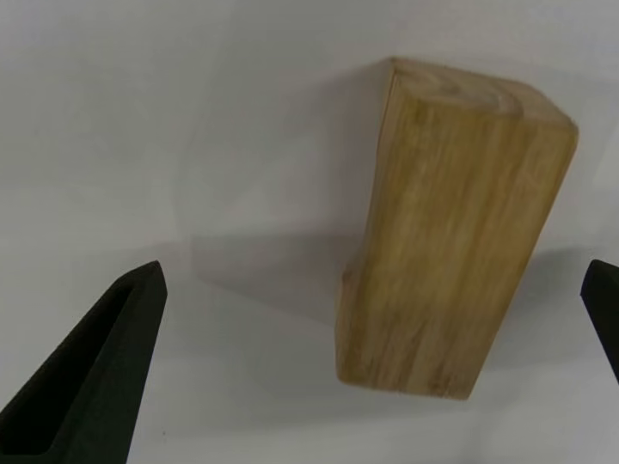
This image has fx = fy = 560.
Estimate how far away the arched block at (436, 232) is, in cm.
10.0
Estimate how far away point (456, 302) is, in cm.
10.5
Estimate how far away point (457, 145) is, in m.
0.089
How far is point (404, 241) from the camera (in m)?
0.099
